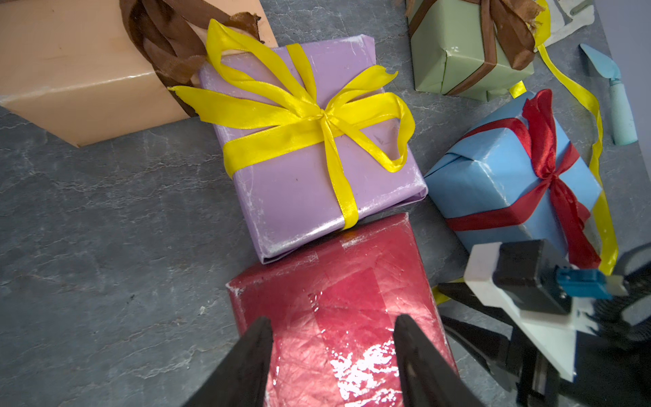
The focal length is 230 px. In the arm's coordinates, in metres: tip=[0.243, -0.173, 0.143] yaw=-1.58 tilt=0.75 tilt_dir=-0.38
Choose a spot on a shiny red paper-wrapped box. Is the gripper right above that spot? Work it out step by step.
Shiny red paper-wrapped box: pixel (333, 294)
Spot straight below the gripper: (302, 304)
Offset right in the picture ≈ 0.021 m
Offset up in the picture ≈ 0.004 m
Picture right, in the arm's axes = (cos(yaw), sin(yaw)) = (cos(-1.58), sin(-1.58)) = (-0.009, -1.000)
Picture up, in the arm's axes = (-sin(yaw), cos(yaw)) = (1.000, -0.009)
Move = offset right × picture right + offset up × picture up = 0.021 × (-0.009, -1.000) + 0.004 × (1.000, -0.009) = (0.004, -0.021) m
New position = tip + move = (0.243, -0.173) + (0.004, -0.021) = (0.247, -0.194) m
Distance to move = √(0.004² + (-0.021)²) = 0.021 m
Lined up (within 0.02 m)? 0.021 ≥ 0.02, so no
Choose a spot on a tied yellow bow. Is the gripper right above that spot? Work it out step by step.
Tied yellow bow: pixel (303, 124)
Spot straight below the gripper: (302, 304)
Offset right in the picture ≈ -0.003 m
Offset up in the picture ≈ 0.110 m
Picture right, in the arm's axes = (cos(yaw), sin(yaw)) = (cos(-1.58), sin(-1.58)) = (-0.009, -1.000)
Picture up, in the arm's axes = (-sin(yaw), cos(yaw)) = (1.000, -0.009)
Move = offset right × picture right + offset up × picture up = -0.003 × (-0.009, -1.000) + 0.110 × (1.000, -0.009) = (0.110, 0.002) m
New position = tip + move = (0.243, -0.173) + (0.110, 0.002) = (0.353, -0.171) m
Distance to move = √(0.110² + 0.002²) = 0.110 m
Lined up (within 0.02 m)? 0.110 ≥ 0.02, so no
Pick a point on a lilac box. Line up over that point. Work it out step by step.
Lilac box: pixel (288, 201)
Spot straight below the gripper: (302, 304)
Offset right in the picture ≈ -0.012 m
Offset up in the picture ≈ 0.060 m
Picture right, in the arm's axes = (cos(yaw), sin(yaw)) = (cos(-1.58), sin(-1.58)) = (-0.009, -1.000)
Picture up, in the arm's axes = (-sin(yaw), cos(yaw)) = (1.000, -0.009)
Move = offset right × picture right + offset up × picture up = -0.012 × (-0.009, -1.000) + 0.060 × (1.000, -0.009) = (0.060, 0.011) m
New position = tip + move = (0.243, -0.173) + (0.060, 0.011) = (0.303, -0.162) m
Distance to move = √(0.060² + 0.011²) = 0.061 m
Lined up to begin with (within 0.02 m)? 0.061 ≥ 0.02, so no
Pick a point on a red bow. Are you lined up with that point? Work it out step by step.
Red bow: pixel (536, 137)
Spot straight below the gripper: (302, 304)
Offset right in the picture ≈ 0.223 m
Offset up in the picture ≈ 0.131 m
Picture right, in the arm's axes = (cos(yaw), sin(yaw)) = (cos(-1.58), sin(-1.58)) = (-0.009, -1.000)
Picture up, in the arm's axes = (-sin(yaw), cos(yaw)) = (1.000, -0.009)
Move = offset right × picture right + offset up × picture up = 0.223 × (-0.009, -1.000) + 0.131 × (1.000, -0.009) = (0.129, -0.224) m
New position = tip + move = (0.243, -0.173) + (0.129, -0.224) = (0.372, -0.397) m
Distance to move = √(0.129² + (-0.224)²) = 0.258 m
Lined up (within 0.02 m)? 0.258 ≥ 0.02, so no
